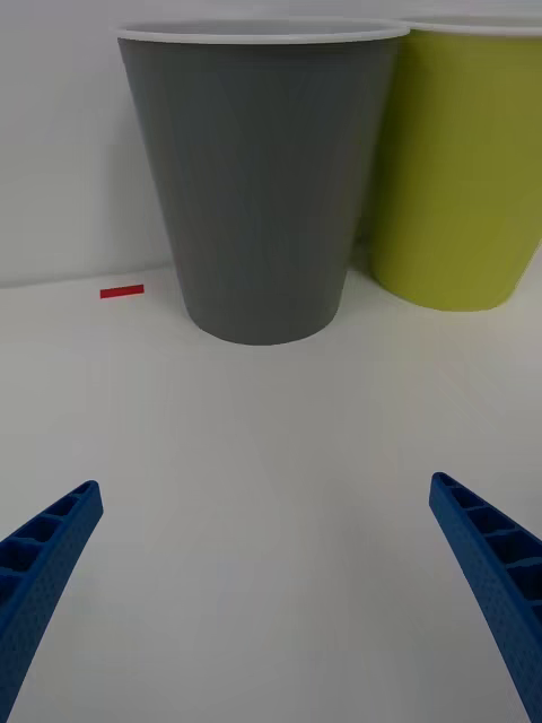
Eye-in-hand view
Query: Find the depth of the spot at pixel 261,44. (Unit: cm) Leave out the unit.
Result: 23.6
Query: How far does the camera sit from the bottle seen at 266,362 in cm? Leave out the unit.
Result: Not in this picture
Query: Does this frame include the gray bin? Reply YES or NO.
Result: YES
Query: If you measured from the camera, would the spot at pixel 264,667 or the green bin seen at 463,171 be closer?
Result: spot at pixel 264,667
